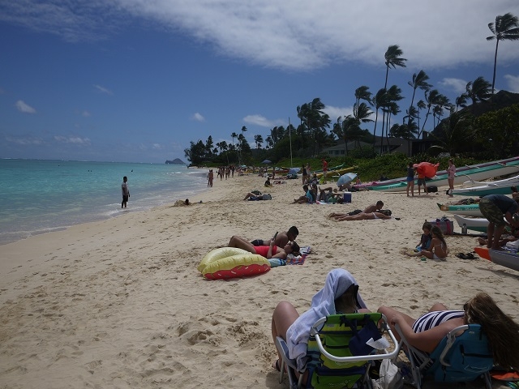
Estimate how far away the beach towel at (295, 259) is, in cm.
631.6
